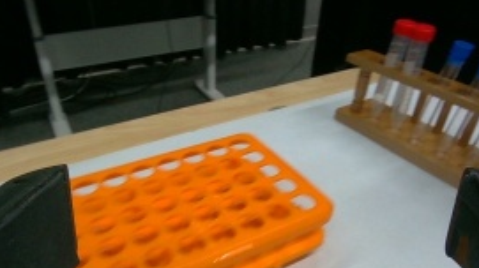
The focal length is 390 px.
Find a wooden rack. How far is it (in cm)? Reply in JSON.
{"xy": [412, 138], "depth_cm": 41.9}
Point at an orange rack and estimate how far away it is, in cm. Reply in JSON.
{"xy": [200, 215], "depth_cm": 27.4}
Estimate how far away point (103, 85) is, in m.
2.05
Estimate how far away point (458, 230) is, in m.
0.09
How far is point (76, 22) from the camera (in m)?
1.78
